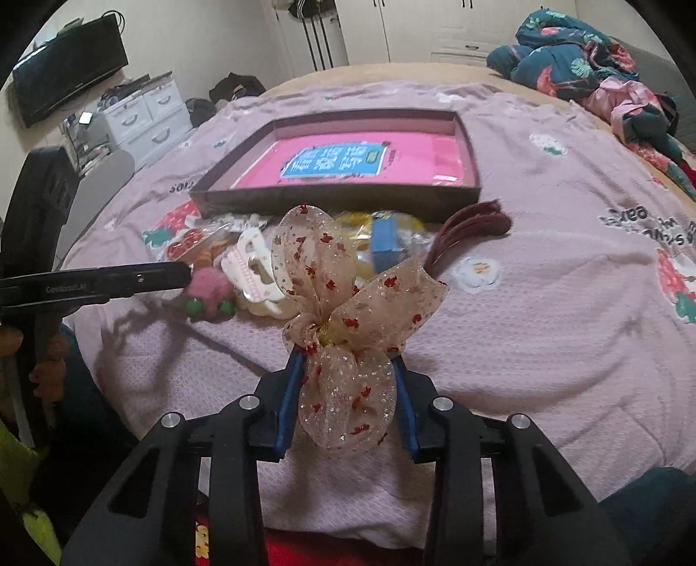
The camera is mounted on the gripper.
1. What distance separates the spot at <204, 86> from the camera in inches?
roughly 60.9 inches
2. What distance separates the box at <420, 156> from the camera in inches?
roughly 11.4 inches
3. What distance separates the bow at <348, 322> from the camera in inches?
roughly 4.0 inches
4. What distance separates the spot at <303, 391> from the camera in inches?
roughly 4.0 inches
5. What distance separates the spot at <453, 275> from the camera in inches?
roughly 6.7 inches
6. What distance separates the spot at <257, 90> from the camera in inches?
roughly 68.6 inches
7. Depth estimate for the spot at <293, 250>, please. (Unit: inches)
roughly 4.7 inches
